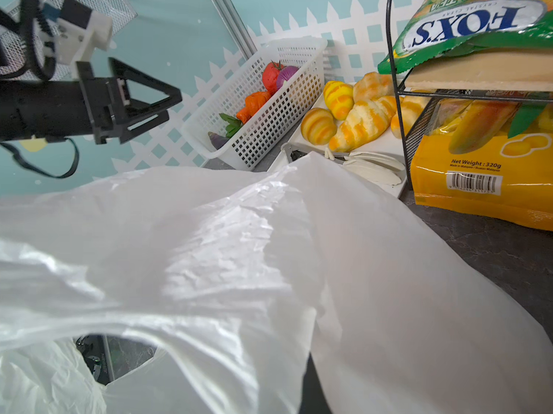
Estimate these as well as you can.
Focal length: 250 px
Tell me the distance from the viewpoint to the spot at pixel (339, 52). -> 54.8 cm
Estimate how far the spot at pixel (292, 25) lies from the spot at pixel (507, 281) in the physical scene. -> 62.2 cm
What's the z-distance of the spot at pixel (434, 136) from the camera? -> 28.8 cm
